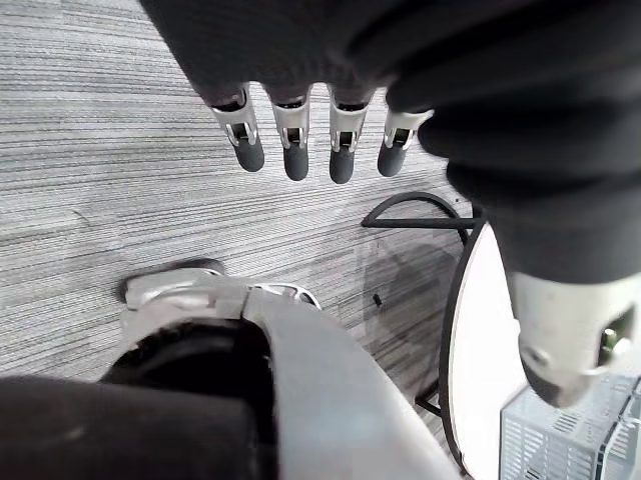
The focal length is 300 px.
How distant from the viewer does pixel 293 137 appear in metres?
0.158

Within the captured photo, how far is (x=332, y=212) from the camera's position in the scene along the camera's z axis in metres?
0.667

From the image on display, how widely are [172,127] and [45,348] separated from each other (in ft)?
1.228

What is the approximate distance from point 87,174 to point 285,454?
0.535 m

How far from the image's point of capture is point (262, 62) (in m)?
0.074

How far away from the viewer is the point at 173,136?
19.36 inches

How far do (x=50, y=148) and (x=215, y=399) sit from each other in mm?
534

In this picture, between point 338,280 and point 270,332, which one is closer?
point 270,332

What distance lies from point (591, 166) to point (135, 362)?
136mm

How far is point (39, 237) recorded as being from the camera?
41.7 centimetres

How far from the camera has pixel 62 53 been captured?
414 millimetres

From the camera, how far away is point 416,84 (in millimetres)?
63

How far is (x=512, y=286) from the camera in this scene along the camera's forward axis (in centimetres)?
9.1

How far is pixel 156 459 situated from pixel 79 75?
56.9cm

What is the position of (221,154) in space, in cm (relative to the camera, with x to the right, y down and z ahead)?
(-18.8, -16.7, 53.2)

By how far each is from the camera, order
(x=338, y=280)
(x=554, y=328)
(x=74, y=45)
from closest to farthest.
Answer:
(x=554, y=328) < (x=74, y=45) < (x=338, y=280)

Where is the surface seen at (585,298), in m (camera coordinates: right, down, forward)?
(0.064, 0.012, 0.076)

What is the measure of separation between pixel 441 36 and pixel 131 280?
0.540 m

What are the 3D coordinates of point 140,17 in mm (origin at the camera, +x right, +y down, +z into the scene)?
(-284, -350, 455)

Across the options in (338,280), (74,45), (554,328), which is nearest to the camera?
(554,328)

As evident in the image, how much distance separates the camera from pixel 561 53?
44mm

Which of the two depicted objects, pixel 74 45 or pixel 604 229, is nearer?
pixel 604 229

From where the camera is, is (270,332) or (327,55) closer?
(327,55)
